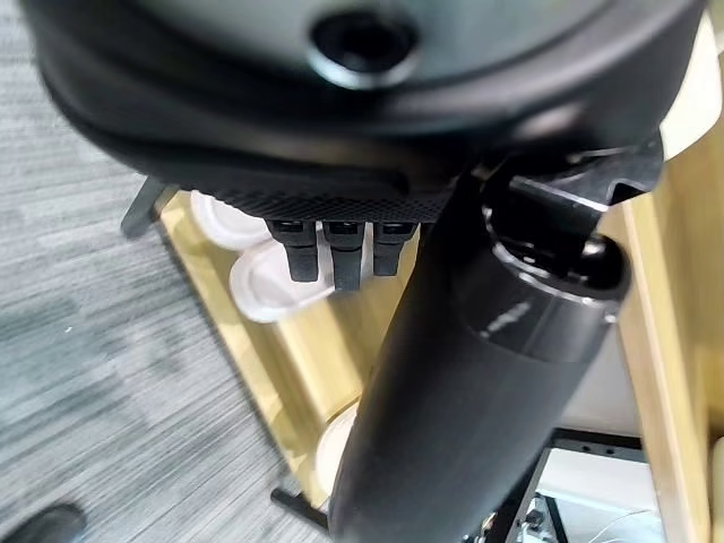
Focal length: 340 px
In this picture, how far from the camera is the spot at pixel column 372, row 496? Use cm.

7.4

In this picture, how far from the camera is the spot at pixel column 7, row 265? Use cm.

46.8

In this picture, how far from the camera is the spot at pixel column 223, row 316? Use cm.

59.6

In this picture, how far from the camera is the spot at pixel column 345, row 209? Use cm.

8.1

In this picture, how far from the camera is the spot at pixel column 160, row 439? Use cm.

57.1

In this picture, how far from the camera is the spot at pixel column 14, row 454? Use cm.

45.4

